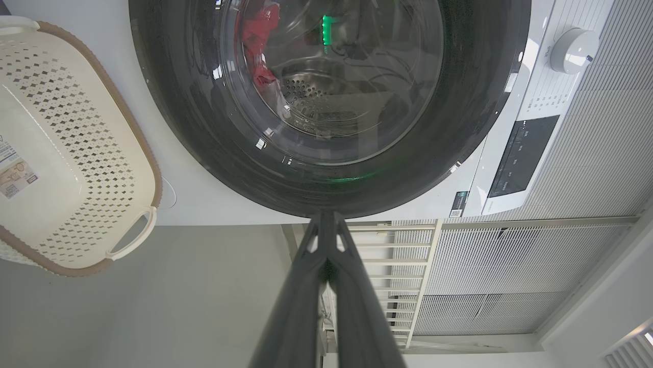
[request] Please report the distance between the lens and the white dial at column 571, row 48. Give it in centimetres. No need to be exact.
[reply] 31 centimetres
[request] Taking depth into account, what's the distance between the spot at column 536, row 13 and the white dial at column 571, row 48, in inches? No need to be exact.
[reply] 3 inches
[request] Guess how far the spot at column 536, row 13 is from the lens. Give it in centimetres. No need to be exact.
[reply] 30 centimetres
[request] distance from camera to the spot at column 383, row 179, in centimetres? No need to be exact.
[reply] 42 centimetres
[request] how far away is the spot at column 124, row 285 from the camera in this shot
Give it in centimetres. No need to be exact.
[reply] 53 centimetres
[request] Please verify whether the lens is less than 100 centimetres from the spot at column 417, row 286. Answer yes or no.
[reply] No
